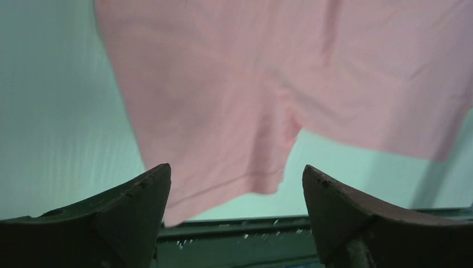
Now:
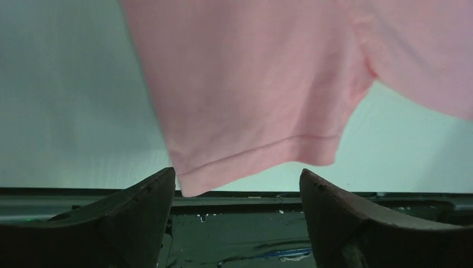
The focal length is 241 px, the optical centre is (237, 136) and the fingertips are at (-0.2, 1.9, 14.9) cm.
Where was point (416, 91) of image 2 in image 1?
[335, 134]
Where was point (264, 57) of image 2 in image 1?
[219, 121]
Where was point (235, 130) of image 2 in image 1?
[202, 173]
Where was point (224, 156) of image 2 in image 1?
[195, 192]
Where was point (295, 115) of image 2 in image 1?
[246, 159]
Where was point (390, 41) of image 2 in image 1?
[305, 103]
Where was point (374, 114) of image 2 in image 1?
[306, 153]
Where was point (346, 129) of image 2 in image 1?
[287, 166]
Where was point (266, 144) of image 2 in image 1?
[227, 181]
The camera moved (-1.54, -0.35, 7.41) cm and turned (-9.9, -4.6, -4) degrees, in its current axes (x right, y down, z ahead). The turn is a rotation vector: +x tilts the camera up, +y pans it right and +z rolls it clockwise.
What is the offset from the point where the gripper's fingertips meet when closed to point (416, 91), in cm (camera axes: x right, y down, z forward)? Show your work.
In image 1: (335, 134)
Lens distortion: small
Corrected for the turn = (335, 134) rotated by (9.9, 4.6, 4) degrees = (361, 99)
Shift in x = 361 - 416 = -55 px
Pixels from centre = 361 - 237 = 124 px
Depth = (focal length · move right - pixels from centre · move ahead) / shift = (241 · (-1.54) - 124 · 7.41) / (-55) = (-371.14 - 918.84) / (-55) = -1289.98 / (-55) = 23.5 cm
Right of the camera ≈ 17.8 cm
Down from the camera ≈ -4.5 cm
From the fingertips = (right, down, depth) - fingertips = (17.8, -4.5, 23.5) - (-0.2, 1.9, 14.9) = (18.0, -6.4, 8.6) cm
If I closed now, would that point be between the fingertips? no
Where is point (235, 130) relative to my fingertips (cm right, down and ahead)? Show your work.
In image 1: (202, 173)
Lens distortion: small
Corrected for the turn = (202, 173) rotated by (9.9, 4.6, 4) degrees = (221, 129)
Shift in x = 221 - 235 = -14 px
Pixels from centre = 221 - 237 = -16 px
Depth = (focal length · move right - pixels from centre · move ahead) / shift = (241 · (-1.54) - (-16) · 7.41) / (-14) = (-371.14 - (-118.56)) / (-14) = -252.58 / (-14) = 18.0 cm
Right of the camera = (x - centre x) · depth / focal length = (235 - 237) · 18.0 / 241 = -0.1 cm
Down from the camera = (y - centre y) · depth / focal length = (130 - 136) · 18.0 / 241 = -0.4 cm
From the fingertips = (right, down, depth) - fingertips = (-0.1, -0.4, 18.0) - (-0.2, 1.9, 14.9) = (0.1, -2.3, 3.1) cm
If I closed now, would that point be between the fingertips? no
